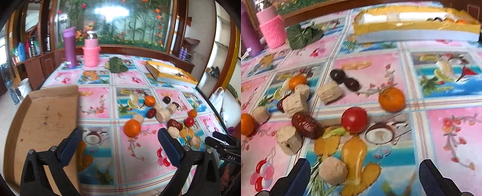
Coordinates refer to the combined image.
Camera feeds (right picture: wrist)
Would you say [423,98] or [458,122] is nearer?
[458,122]

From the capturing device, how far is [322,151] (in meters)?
0.187

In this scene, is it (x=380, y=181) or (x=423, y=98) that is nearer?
(x=380, y=181)

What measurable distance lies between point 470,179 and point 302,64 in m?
0.365

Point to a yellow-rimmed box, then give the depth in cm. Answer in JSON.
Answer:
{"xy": [415, 27], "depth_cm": 32.4}

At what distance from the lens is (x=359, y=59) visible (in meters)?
0.324

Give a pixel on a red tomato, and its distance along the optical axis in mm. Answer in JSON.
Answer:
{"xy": [354, 119], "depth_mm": 184}

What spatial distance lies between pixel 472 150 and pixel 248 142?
1.015ft

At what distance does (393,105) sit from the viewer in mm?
197

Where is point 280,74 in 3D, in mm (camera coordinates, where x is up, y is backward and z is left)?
(55, -352, 182)

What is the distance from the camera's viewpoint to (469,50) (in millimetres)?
293

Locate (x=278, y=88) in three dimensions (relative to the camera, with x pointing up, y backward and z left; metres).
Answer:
(0.023, -0.315, 0.168)

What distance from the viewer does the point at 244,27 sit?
473 mm

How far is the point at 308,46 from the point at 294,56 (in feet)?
0.173

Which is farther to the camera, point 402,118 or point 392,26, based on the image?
point 392,26

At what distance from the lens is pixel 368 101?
0.769 feet

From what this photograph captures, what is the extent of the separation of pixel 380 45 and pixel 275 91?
23.8 centimetres

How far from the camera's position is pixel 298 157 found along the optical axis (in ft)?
0.611

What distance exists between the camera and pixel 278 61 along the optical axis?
0.425 meters
